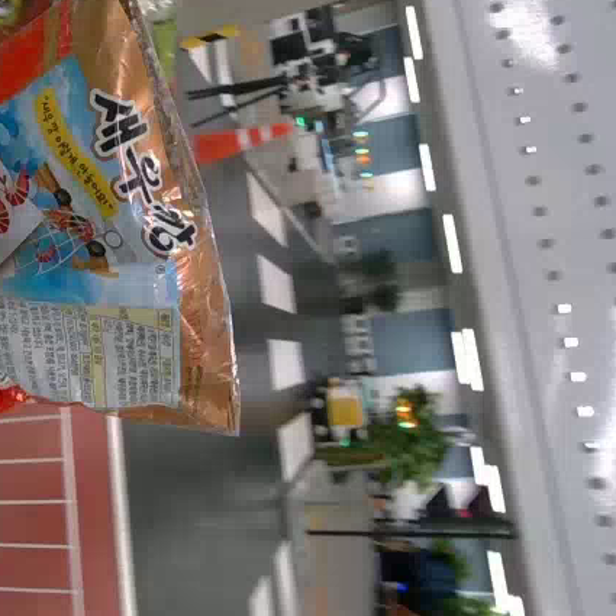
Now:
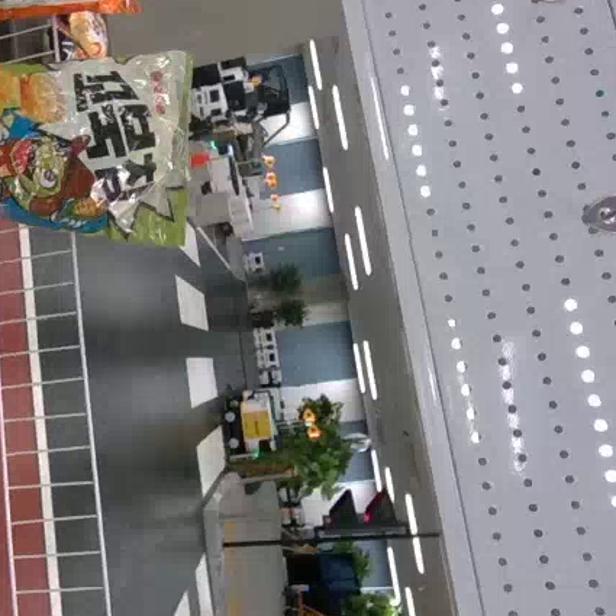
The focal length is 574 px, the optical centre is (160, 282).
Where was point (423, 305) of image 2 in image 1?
[480, 136]
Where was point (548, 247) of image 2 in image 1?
out of view
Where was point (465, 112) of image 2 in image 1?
out of view
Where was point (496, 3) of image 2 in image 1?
out of view
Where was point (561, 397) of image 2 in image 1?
out of view
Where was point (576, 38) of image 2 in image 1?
out of view
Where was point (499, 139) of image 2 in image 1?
out of view
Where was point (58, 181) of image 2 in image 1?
[17, 13]
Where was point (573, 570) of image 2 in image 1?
out of view
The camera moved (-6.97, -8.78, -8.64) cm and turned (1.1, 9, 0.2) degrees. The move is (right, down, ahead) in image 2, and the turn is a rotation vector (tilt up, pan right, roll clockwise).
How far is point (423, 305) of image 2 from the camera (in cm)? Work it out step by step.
Same point in image 1: (480, 136)
Lens distortion: small
With the camera's turn undone = (480, 136) rotated by (-1.1, -9, -0.2) degrees = (369, 157)
Parallax in y = 157 - 305 = -148 px
Pixels from centre = 157 - 282 = -125 px
Depth = (focal length * move down - pixels from centre * move ahead) / parallax = (574 * (-8.78) - (-125) * (-8.64)) / (-148) = (-5039.72 - 1080) / (-148) = -6119.72 / (-148) = 41.3 cm
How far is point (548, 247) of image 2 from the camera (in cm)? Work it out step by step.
Same point in image 1: out of view, so can't triangulate
Depth ≈ 39.3 cm
